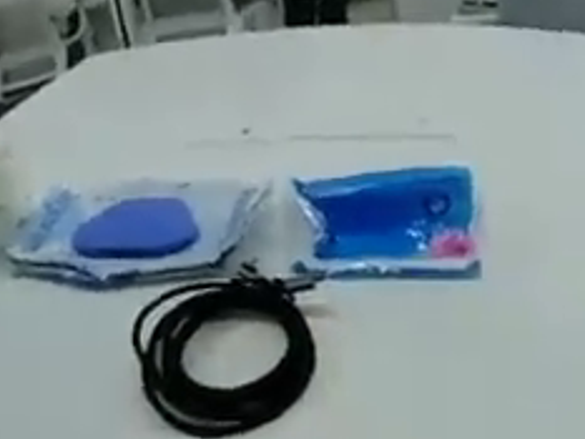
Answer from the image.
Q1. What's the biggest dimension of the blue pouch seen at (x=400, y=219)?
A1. 0.120m

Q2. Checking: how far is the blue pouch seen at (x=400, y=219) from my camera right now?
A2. 0.369m

